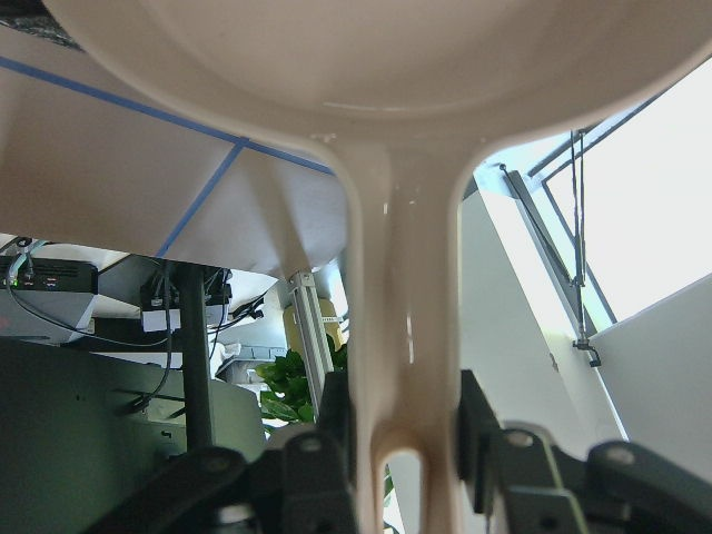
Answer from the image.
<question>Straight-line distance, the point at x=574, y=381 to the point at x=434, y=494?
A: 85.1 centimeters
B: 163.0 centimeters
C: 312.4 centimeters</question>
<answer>B</answer>
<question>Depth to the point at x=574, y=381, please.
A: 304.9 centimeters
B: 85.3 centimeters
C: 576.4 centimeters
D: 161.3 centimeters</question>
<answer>D</answer>
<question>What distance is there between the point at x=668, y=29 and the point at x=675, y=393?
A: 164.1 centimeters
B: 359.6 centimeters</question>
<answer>A</answer>
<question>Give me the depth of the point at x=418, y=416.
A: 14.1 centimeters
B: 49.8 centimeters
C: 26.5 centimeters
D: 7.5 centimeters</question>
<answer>A</answer>
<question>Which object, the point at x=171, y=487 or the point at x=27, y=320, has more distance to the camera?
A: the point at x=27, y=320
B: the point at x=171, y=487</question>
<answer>A</answer>
